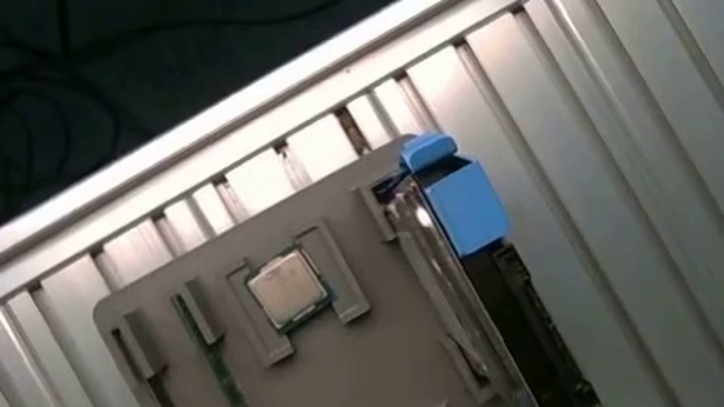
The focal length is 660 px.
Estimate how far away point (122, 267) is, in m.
0.371
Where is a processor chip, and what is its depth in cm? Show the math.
Pixel: (287, 287)
Edges: (261, 306), (316, 271)
Span in the image = √((316 − 261)² + (306 − 271)²) = 65 px
True span ≈ 3.5 cm
Depth = focal length × true span ÷ span in the image = 660 × 3.5 ÷ 65 = 35.5 cm
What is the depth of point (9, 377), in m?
0.366
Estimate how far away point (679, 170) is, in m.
0.385
